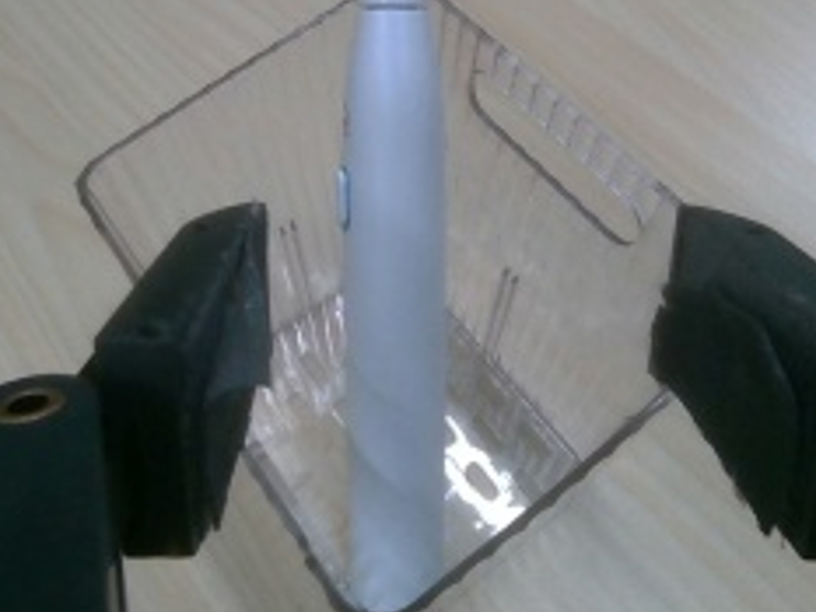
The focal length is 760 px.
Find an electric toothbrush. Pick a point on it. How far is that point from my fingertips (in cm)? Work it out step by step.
Where the fingertips would meet: pixel (458, 250), depth ≈ 11.2 cm
Electric toothbrush: pixel (393, 312), depth ≈ 15.1 cm
Ahead = object depth − fingertip depth = 15.1 − 11.2 = 3.9 cm
Right of the fingertips ≈ -1.0 cm
Down from the fingertips ≈ 1.5 cm
Straight-line distance = √(ahead² + right² + down²) = √(3.9² + (-1.0)² + 1.5²) = 4.3 cm
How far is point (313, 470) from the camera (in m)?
0.226
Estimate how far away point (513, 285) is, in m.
0.207
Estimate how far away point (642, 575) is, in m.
0.212
